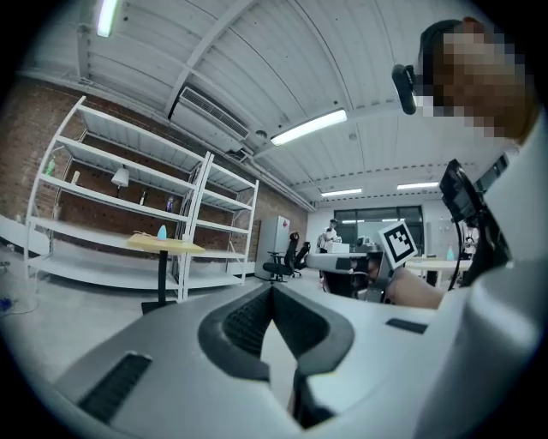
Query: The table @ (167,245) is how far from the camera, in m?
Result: 0.821
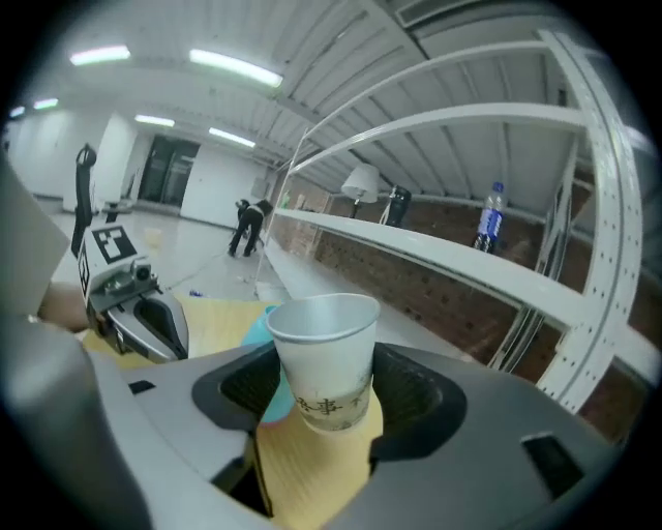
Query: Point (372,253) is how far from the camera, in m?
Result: 1.276
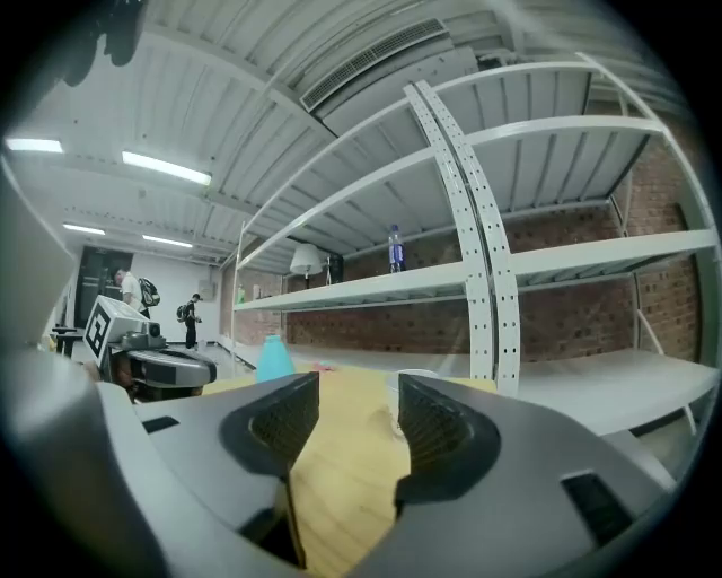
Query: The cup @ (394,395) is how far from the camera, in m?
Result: 0.189
